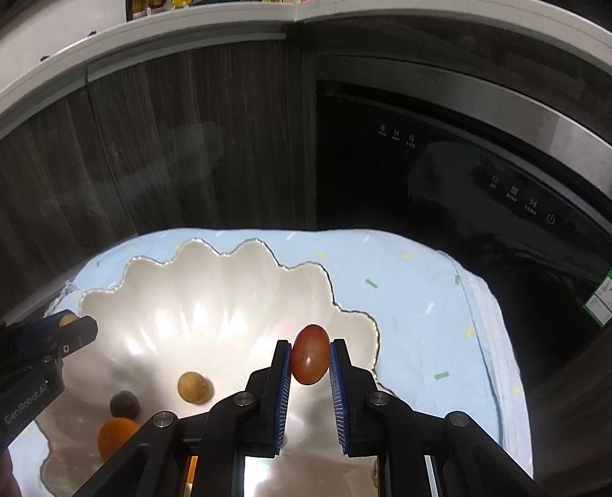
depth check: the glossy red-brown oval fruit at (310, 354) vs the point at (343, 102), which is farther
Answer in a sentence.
The point at (343, 102) is further away.
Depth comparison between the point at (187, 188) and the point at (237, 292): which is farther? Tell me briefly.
Probably the point at (187, 188).
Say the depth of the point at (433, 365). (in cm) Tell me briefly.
20.1 cm or so.
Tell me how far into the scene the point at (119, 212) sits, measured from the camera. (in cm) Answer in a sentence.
The point at (119, 212) sits about 40.7 cm away.
